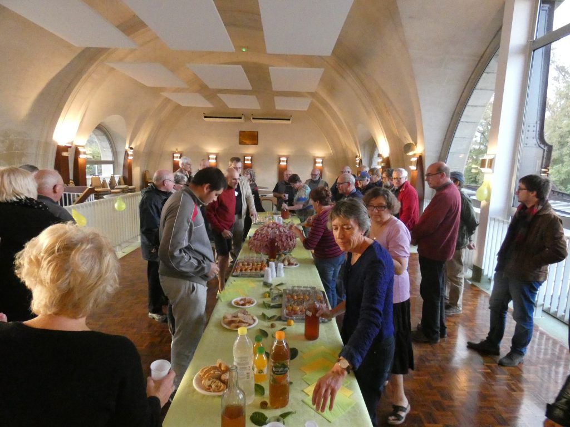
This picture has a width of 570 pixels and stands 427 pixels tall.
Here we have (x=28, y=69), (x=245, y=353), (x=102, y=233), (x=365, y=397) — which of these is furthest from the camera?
(x=28, y=69)

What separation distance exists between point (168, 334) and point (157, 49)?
8336 millimetres

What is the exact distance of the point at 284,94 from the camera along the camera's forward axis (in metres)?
13.9

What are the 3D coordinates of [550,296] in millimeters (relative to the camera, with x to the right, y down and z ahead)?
(3449, 1075, 4285)

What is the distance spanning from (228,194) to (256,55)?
26.4 feet

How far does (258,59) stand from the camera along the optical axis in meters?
11.0

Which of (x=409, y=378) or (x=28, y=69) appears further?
(x=28, y=69)

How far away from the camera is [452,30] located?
5785mm

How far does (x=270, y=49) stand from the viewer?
6340 mm

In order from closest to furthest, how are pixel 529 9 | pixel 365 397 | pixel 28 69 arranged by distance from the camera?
pixel 365 397 → pixel 529 9 → pixel 28 69

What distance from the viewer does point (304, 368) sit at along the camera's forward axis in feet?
5.46

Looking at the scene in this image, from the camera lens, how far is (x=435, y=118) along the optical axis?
7328mm

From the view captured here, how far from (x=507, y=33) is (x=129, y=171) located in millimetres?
12942

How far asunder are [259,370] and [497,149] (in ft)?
17.3

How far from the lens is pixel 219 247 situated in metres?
4.71

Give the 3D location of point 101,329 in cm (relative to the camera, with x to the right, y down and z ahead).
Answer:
(-208, 131, 373)

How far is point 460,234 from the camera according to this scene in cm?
414

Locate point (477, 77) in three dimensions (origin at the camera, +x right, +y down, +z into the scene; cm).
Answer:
(383, -271, 657)

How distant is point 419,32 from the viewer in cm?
585

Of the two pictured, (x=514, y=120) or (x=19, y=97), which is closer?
(x=514, y=120)

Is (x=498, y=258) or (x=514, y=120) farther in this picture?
(x=514, y=120)

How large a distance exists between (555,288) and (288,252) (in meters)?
3.47

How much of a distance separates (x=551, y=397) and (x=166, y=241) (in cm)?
339
